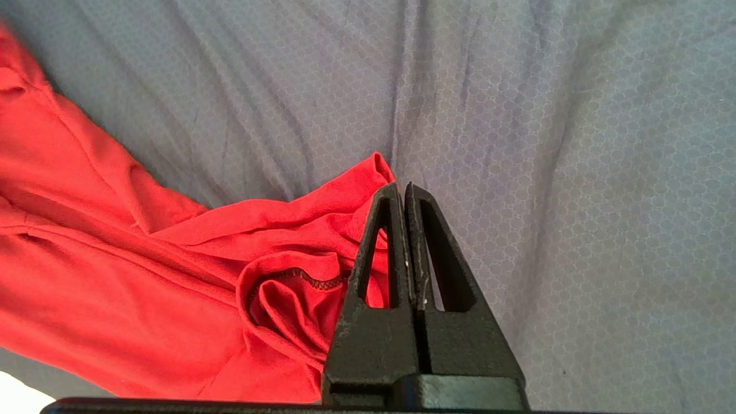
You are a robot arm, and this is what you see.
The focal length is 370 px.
- The spot at x=348, y=37 and the spot at x=671, y=60: distance (metres)? Number only.
= 0.243
- How far back from the lens is the spot at x=73, y=17 (metres)? Number only.
= 0.366
- At what distance from the camera does the spot at x=107, y=382 appear (metres)? Number only.
= 0.287
